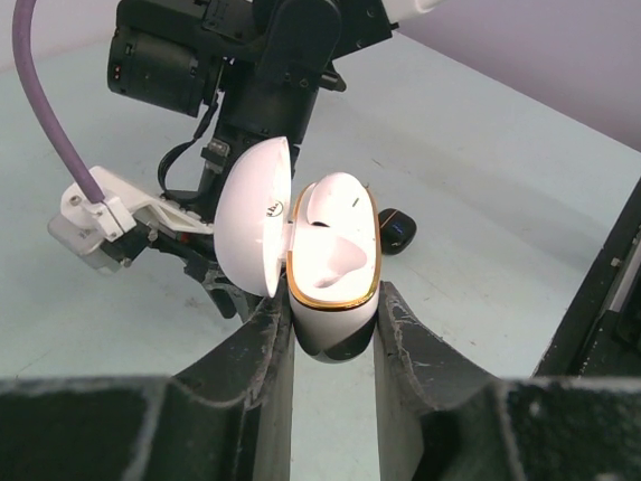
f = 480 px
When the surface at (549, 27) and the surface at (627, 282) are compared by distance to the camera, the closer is the surface at (627, 282).
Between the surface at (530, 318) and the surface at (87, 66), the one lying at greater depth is the surface at (87, 66).
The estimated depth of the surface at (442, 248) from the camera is 0.50 metres.
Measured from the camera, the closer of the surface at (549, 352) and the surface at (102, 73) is the surface at (549, 352).
